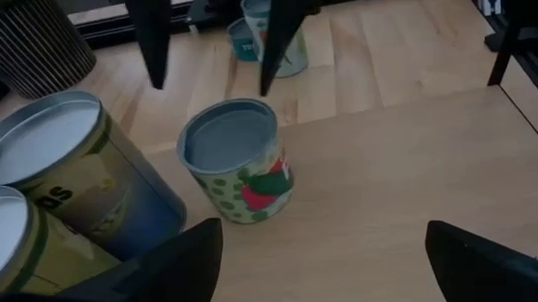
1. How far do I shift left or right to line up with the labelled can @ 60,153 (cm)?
left 13.2 cm
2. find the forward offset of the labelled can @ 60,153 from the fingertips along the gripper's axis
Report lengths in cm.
5.8 cm
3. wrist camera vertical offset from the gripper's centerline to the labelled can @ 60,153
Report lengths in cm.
up 1.4 cm
